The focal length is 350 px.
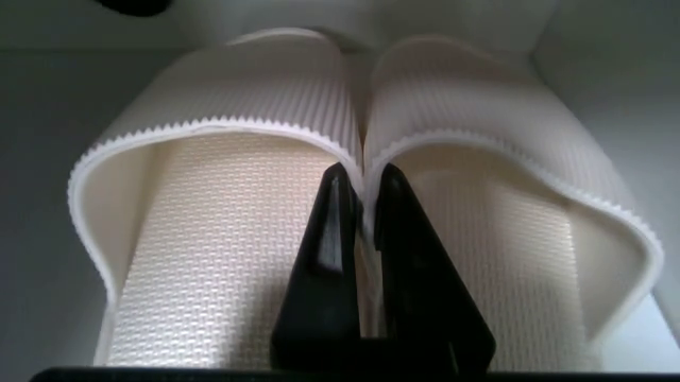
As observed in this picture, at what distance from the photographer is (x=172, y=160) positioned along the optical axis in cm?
14.9

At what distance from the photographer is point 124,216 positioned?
14.3 centimetres

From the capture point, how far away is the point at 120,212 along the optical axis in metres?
0.14

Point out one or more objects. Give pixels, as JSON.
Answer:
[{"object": "ribbed slippers", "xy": [213, 244]}]

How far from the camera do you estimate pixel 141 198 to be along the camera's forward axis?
5.72 inches
